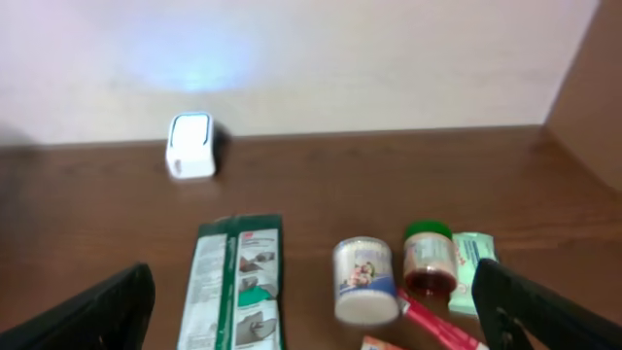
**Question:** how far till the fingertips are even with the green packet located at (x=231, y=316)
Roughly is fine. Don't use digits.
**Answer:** Twenty-one centimetres

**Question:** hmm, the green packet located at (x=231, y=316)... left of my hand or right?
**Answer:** Left

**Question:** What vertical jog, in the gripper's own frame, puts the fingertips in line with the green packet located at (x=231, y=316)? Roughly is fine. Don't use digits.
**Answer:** Twenty-six centimetres down

